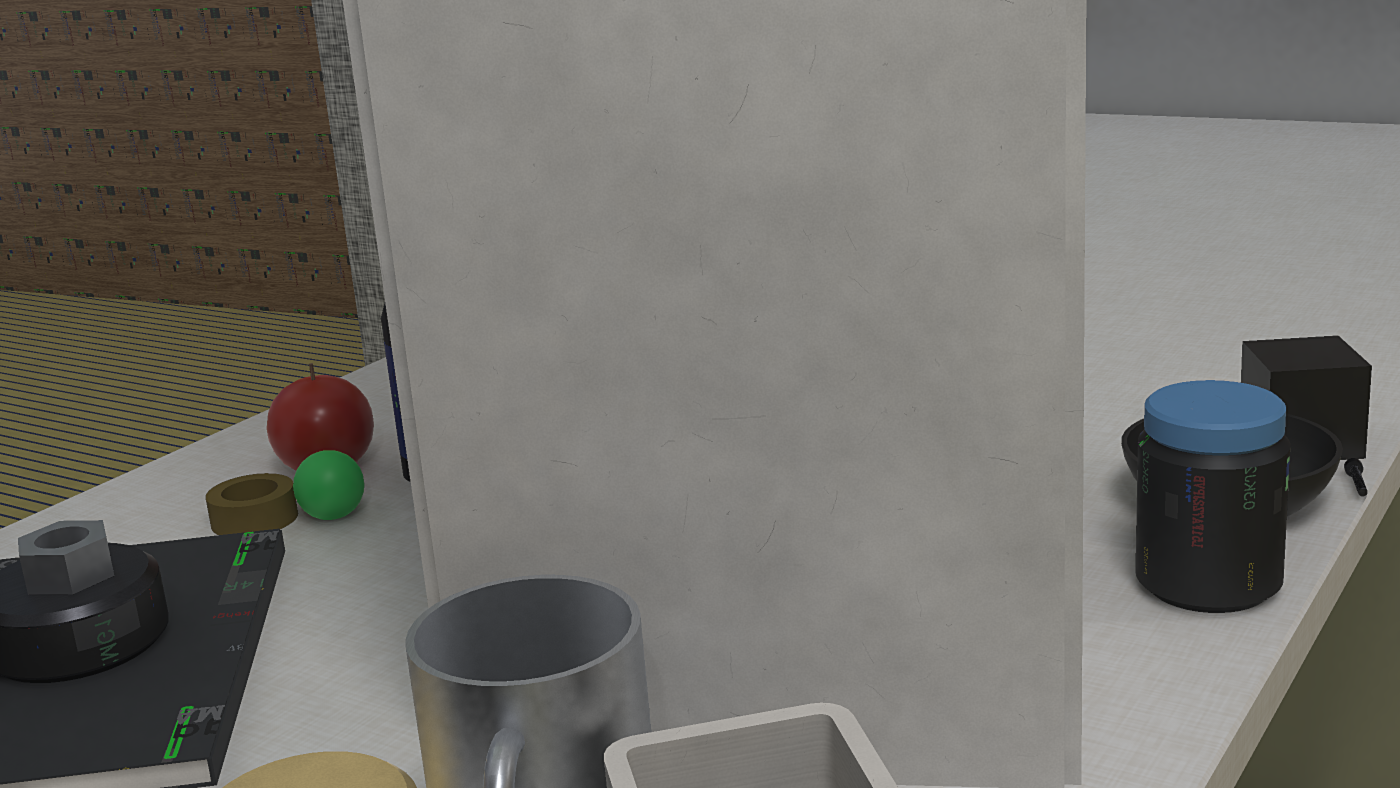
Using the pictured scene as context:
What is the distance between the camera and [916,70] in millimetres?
562

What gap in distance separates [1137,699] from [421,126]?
1.250 feet

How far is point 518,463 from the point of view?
637 mm

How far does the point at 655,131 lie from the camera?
58.4cm

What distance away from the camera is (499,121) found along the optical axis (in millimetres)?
591

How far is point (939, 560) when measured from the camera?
623 millimetres

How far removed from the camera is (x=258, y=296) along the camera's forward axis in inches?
183.07

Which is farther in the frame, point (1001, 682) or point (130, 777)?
point (130, 777)

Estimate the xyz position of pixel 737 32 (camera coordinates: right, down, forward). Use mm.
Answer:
(13, -123, 567)

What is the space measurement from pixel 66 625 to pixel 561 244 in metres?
0.320

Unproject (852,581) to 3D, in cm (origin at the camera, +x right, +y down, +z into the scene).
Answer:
(5.8, 7.1, 63.2)

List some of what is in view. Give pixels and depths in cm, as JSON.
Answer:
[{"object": "jar", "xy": [1212, 495], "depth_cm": 74.8}, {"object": "nut", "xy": [65, 557], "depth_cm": 76.0}]

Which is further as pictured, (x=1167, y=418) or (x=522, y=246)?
(x=1167, y=418)

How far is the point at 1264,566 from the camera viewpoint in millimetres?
763

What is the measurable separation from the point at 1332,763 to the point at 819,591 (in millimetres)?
1609

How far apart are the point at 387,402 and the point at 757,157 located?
0.612 meters

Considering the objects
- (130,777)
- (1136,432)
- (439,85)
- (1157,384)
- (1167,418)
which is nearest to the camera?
(439,85)

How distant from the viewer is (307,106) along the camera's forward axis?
171.40 inches
